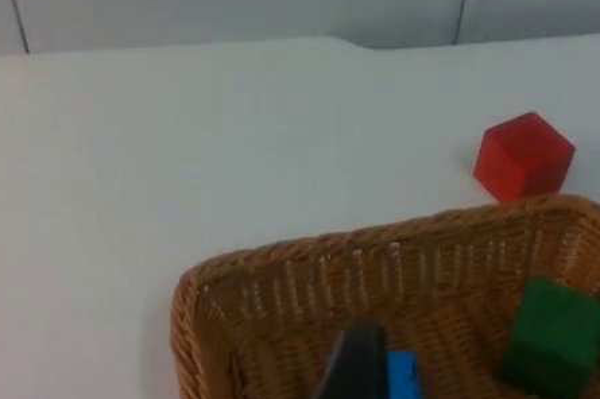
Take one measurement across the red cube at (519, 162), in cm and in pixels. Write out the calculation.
Actual size ≈ 6.7 cm
Opposite edges: (492, 193), (551, 127)
Apparent size = √((551 - 492)² + (193 - 127)²) = 89 px
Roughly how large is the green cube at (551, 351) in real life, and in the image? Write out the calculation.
Actual size ≈ 6.6 cm
Opposite edges: (535, 393), (575, 292)
Apparent size = √((575 - 535)² + (393 - 292)²) = 109 px
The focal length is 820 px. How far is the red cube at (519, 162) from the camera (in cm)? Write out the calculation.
Distance from the camera = focal length · actual size / apparent size = 820 · 6.7 / 89 = 61.7 cm
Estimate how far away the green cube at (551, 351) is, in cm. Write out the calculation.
Distance from the camera = focal length · actual size / apparent size = 820 · 6.6 / 109 = 49.7 cm
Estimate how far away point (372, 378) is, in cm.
9.8
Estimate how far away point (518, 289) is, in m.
0.562
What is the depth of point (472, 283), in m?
0.555
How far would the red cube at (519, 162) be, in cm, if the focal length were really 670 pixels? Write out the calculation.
Distance from the camera = focal length · actual size / apparent size = 670 · 6.7 / 89 = 50.4 cm
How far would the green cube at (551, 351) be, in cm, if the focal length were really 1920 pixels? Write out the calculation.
Distance from the camera = focal length · actual size / apparent size = 1920 · 6.6 / 109 = 116.3 cm
